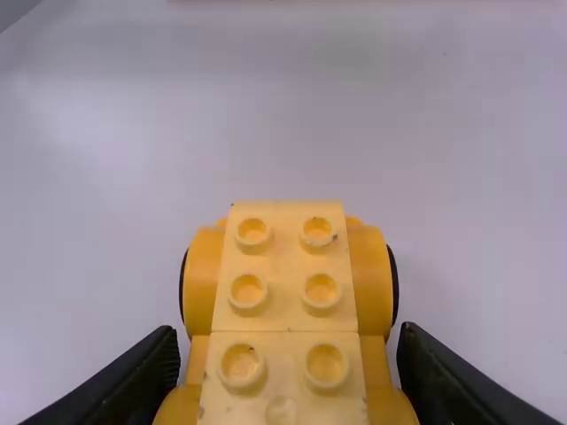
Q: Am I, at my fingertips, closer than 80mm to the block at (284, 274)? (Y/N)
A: Y
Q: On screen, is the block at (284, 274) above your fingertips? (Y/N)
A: Y
